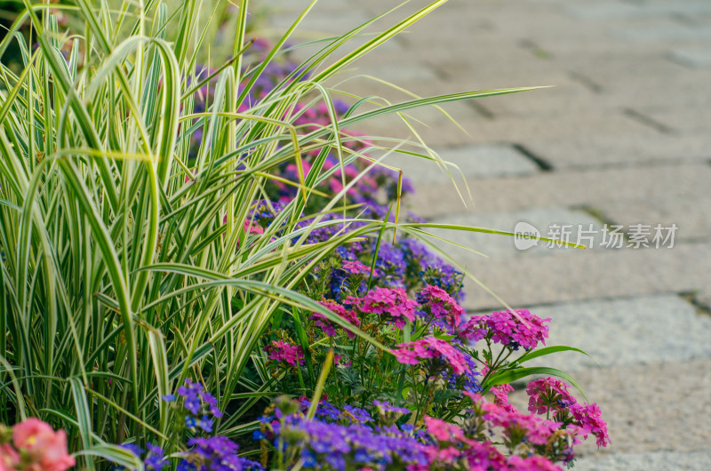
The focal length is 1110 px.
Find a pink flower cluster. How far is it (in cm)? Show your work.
Position in the image: (507, 329)
Edges: (460, 328), (547, 330)
Span in the image = sqrt((547 - 460)^2 + (330 - 328)^2) = 87 px
True span ≈ 5.6 cm
Distance = focal length * true span / span in the image = 1110 * 5.6 / 87 = 71.4 cm
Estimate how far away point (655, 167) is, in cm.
126.4
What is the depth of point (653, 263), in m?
1.072
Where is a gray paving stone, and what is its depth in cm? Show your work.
Position in the image: (510, 223)
Edges: (428, 230), (601, 228)
Span in the image = sqrt((601 - 428)^2 + (230 - 228)^2) = 173 px
True span ≈ 17.4 cm
Distance = focal length * true span / span in the image = 1110 * 17.4 / 173 = 111.6 cm
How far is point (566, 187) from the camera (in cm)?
120.9
